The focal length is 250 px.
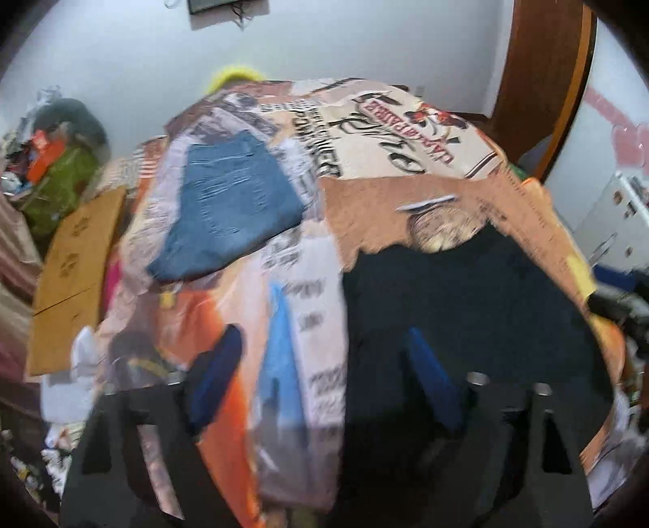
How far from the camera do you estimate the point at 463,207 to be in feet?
1.069

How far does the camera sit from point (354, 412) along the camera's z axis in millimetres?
155

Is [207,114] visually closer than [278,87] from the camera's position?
Yes

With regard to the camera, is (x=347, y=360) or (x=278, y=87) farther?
(x=278, y=87)

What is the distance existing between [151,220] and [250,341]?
0.335m

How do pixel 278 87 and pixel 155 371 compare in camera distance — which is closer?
pixel 155 371

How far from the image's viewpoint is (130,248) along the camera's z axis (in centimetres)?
28.7

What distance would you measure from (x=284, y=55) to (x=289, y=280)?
1.429 meters

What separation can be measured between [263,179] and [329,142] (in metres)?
0.128

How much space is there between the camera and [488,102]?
62.61 inches

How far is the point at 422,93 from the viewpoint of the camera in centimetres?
146.2

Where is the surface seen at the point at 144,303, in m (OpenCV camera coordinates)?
(-0.250, 0.057, 0.273)

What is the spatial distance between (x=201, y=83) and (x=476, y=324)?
155.8 cm

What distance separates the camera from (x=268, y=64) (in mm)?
1051

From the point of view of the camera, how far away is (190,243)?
0.329 metres

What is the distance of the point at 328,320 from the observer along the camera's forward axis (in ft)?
0.698

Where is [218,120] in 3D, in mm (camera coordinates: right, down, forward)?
(-268, -351, 508)
